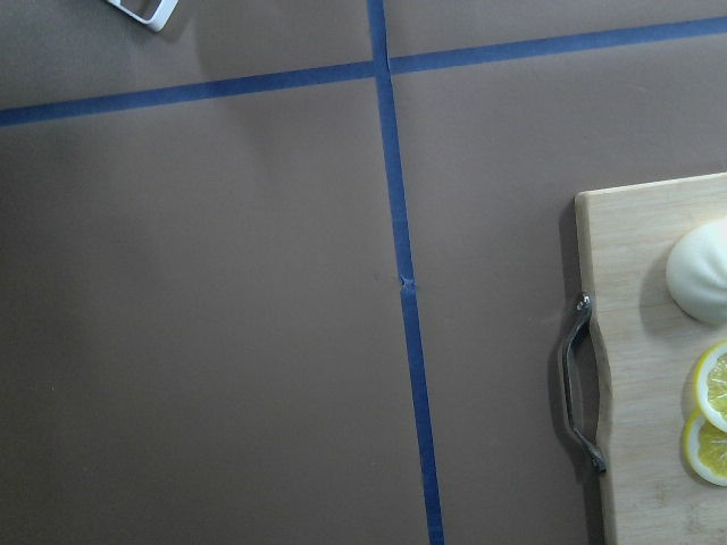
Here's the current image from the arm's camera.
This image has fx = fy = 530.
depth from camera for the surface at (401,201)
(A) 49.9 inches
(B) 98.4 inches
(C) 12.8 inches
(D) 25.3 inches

(C) 12.8 inches

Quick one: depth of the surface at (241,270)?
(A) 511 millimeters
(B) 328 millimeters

(B) 328 millimeters

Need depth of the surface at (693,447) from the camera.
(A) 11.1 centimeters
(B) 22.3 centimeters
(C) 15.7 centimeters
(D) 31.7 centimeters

(D) 31.7 centimeters

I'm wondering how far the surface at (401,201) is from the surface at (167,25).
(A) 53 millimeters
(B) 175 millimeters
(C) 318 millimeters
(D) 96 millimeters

(B) 175 millimeters

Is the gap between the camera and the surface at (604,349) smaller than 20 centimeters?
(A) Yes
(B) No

(B) No

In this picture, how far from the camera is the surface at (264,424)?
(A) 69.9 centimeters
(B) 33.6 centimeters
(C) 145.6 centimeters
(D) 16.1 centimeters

(B) 33.6 centimeters

